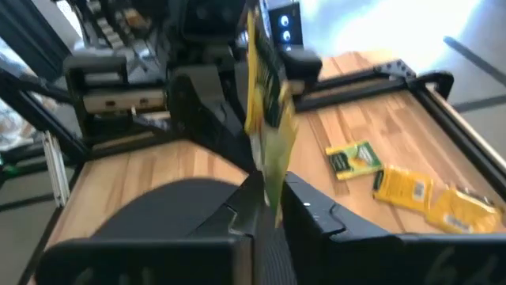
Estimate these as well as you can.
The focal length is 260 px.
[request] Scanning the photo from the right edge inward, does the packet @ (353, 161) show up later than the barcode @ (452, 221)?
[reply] yes
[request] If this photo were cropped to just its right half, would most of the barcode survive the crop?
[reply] yes
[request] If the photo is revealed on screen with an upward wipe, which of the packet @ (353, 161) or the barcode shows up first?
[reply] the barcode
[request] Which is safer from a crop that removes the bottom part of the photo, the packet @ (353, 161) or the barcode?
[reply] the packet
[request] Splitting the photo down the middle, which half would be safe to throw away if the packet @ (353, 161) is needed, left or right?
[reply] left
